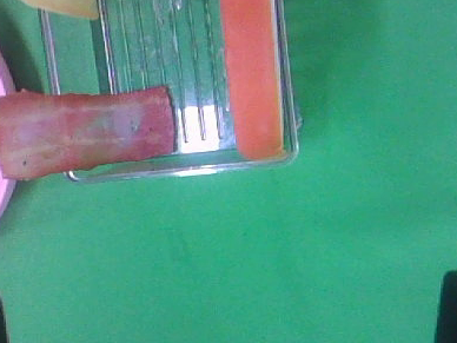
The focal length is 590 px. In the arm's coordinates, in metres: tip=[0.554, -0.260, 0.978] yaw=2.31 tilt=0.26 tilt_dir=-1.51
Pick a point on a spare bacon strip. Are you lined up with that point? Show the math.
Spare bacon strip: pixel (81, 130)
Going straight down, the gripper lands at: (282, 145)
Gap right in the image ≈ -0.111 m
Gap up in the image ≈ 0.009 m
Image right, in the arm's axes = (cos(yaw), sin(yaw)) = (cos(2.31), sin(2.31)) = (-0.674, 0.739)
Image up, in the arm's axes = (-sin(yaw), cos(yaw)) = (-0.739, -0.674)
Move = gap right × image right + gap up × image up = -0.111 × (-0.674, 0.739) + 0.009 × (-0.739, -0.674) = (0.068, -0.088) m
Target = tip + move = (0.554, -0.260) + (0.068, -0.088) = (0.622, -0.348) m
Length of the move = √(0.068² + (-0.088)²) = 0.111 m
Lined up (within 0.02 m)? 0.111 ≥ 0.02, so no
